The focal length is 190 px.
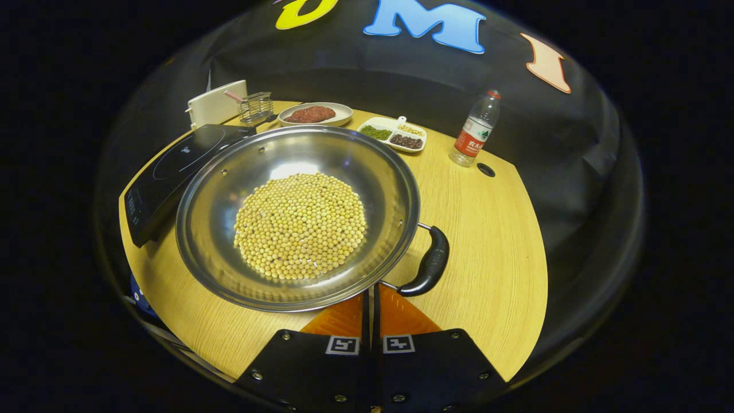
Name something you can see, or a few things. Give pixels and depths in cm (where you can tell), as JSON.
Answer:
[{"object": "pot", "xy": [299, 215]}, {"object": "wire basket", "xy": [256, 108]}, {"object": "water bottle", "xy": [471, 129]}, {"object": "toaster", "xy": [217, 104]}, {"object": "counter", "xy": [488, 241], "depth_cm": 25.3}]

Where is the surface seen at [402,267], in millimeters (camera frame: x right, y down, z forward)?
(42, 78, 212)

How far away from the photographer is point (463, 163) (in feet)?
1.24

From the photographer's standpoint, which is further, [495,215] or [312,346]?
[495,215]

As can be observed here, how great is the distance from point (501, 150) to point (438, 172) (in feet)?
1.03

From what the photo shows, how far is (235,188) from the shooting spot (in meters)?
0.21

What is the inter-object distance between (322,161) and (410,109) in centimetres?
40.4

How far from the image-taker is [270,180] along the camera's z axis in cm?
23.9

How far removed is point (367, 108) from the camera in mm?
530

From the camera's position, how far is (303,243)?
0.619 ft

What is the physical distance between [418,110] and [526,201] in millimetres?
427

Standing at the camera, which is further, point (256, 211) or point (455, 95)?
point (455, 95)

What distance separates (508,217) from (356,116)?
0.52 metres

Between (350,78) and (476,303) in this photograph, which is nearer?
(476,303)

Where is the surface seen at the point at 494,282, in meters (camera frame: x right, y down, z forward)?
(0.184, 0.119, 0.205)

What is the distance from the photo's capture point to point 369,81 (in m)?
0.44

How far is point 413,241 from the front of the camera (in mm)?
240

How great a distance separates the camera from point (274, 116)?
402mm
